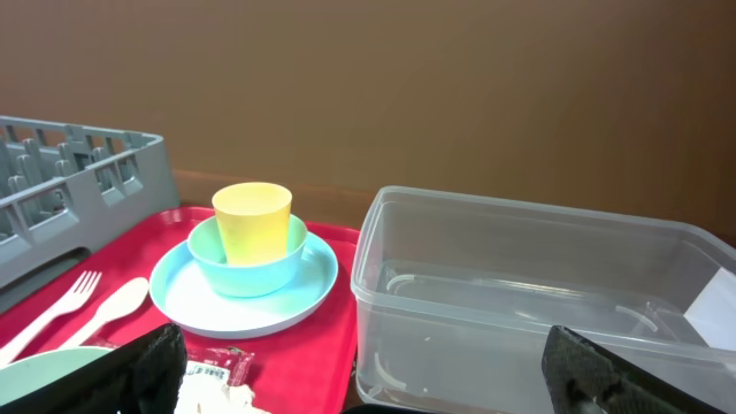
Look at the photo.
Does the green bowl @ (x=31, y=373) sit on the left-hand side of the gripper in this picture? yes
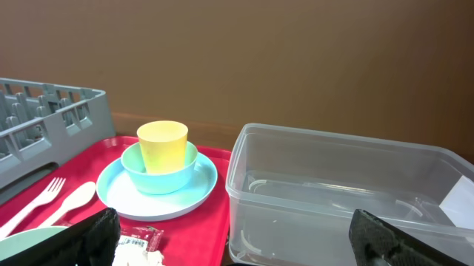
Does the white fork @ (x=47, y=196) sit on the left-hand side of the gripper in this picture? yes
